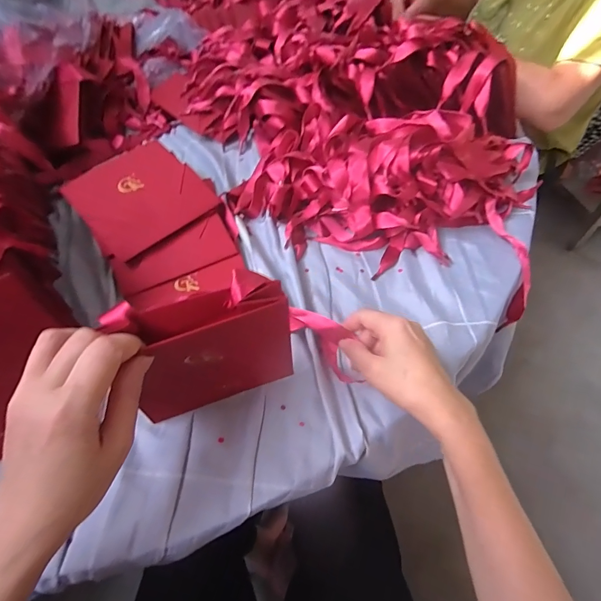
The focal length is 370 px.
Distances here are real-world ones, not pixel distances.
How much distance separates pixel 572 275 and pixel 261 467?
1694 mm

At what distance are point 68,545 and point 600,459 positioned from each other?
1405mm

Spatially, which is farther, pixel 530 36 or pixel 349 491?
pixel 530 36

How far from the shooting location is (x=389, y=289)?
43.3cm

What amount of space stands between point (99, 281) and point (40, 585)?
29.1 cm

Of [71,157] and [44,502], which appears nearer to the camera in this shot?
[44,502]

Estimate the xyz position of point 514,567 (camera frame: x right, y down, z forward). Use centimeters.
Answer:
(15.6, 19.5, 25.4)

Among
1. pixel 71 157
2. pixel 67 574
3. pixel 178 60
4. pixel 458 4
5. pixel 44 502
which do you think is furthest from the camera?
pixel 458 4

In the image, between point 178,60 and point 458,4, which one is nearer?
point 178,60

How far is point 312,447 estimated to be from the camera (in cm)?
32.4

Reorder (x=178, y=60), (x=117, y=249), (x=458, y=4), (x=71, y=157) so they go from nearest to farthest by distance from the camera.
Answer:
(x=117, y=249) → (x=71, y=157) → (x=178, y=60) → (x=458, y=4)

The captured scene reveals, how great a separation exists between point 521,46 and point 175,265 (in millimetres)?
753

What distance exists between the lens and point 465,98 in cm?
54.5

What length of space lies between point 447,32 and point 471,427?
556 millimetres

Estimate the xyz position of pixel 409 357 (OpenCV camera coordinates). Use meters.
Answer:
(0.087, 0.046, 0.291)

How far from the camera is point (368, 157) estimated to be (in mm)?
459

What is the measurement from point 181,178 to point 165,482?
0.35 metres

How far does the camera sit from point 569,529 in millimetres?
1023

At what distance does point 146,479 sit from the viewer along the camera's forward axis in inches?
12.15

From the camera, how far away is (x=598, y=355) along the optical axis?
1.32m

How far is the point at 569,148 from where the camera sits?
0.83 meters

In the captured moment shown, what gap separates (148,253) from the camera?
439mm

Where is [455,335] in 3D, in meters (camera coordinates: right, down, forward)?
(0.166, 0.039, 0.392)
